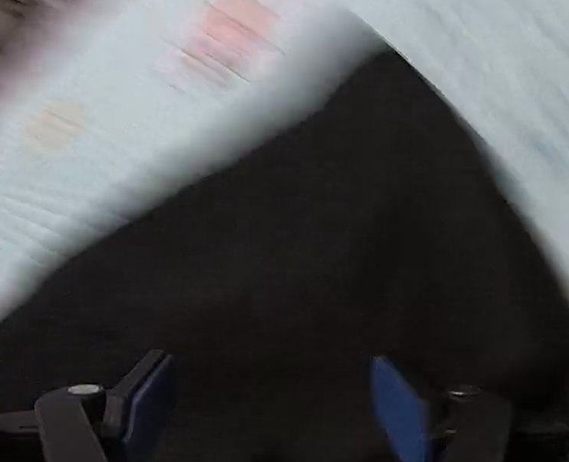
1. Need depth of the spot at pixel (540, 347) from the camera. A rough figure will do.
It's about 14 cm away.
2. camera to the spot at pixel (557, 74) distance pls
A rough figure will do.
Around 20 cm.
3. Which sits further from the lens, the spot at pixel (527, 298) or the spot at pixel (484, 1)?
My answer is the spot at pixel (484, 1).
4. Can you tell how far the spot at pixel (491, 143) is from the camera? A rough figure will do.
Close to 20 cm.
